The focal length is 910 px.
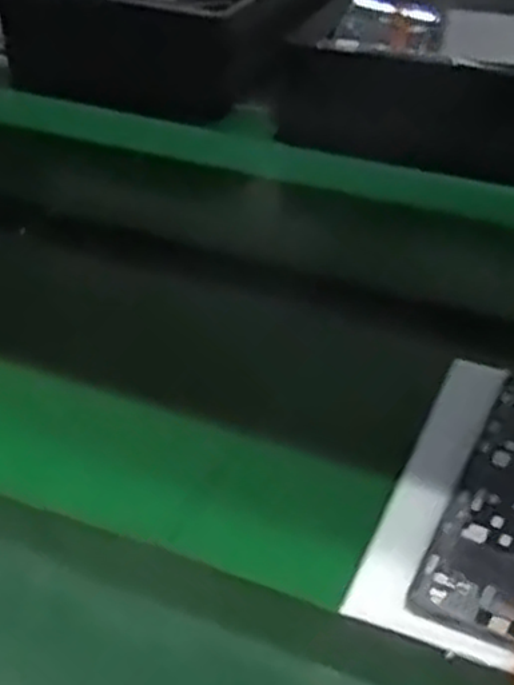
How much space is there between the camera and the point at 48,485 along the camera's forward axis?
0.64 metres

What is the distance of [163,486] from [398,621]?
0.19m

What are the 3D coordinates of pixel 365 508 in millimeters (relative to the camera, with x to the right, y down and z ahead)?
(74, 114, 613)

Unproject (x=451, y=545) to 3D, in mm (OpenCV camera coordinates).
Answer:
(126, 132, 578)

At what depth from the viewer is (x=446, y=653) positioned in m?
0.50

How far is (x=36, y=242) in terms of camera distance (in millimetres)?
912

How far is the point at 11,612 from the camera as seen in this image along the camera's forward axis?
530 millimetres

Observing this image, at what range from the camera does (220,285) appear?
0.90 meters

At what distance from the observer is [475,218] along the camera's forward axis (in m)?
0.98

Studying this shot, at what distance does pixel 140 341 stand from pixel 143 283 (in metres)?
0.06

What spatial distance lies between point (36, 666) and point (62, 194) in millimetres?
689

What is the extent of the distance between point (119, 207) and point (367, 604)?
63.5 cm

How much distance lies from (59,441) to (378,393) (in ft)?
1.00

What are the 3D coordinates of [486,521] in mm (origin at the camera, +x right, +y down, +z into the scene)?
(153, 120, 600)

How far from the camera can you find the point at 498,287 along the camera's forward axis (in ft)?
3.09

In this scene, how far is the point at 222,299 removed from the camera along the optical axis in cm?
89.4

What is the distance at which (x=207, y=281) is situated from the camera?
90.3 cm

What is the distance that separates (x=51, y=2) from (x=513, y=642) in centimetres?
96.8
